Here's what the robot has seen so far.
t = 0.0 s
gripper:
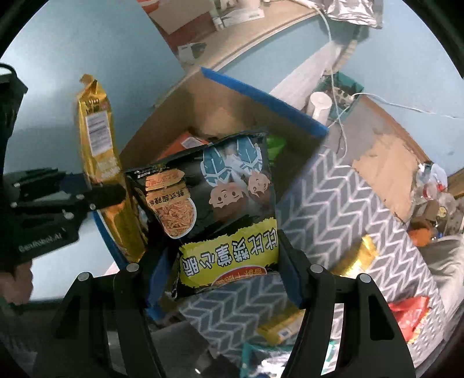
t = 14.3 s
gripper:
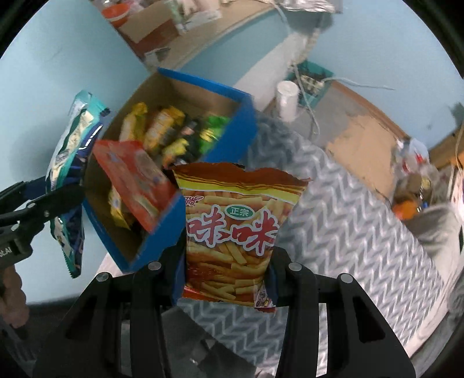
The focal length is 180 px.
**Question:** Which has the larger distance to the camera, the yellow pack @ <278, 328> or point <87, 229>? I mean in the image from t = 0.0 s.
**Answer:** point <87, 229>

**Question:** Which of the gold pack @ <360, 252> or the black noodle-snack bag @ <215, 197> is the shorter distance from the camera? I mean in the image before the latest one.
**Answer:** the black noodle-snack bag

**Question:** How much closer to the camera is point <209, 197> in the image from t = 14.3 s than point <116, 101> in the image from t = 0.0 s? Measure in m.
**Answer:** 0.205 m

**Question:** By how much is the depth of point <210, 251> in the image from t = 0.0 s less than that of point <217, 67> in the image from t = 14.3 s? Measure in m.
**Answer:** 0.447 m

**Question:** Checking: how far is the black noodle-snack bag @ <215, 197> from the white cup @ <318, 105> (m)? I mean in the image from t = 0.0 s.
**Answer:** 0.913 m

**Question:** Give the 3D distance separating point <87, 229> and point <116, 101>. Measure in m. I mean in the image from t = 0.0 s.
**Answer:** 0.421 m

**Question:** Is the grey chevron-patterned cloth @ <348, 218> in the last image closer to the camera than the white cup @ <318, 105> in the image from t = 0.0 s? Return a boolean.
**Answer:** true

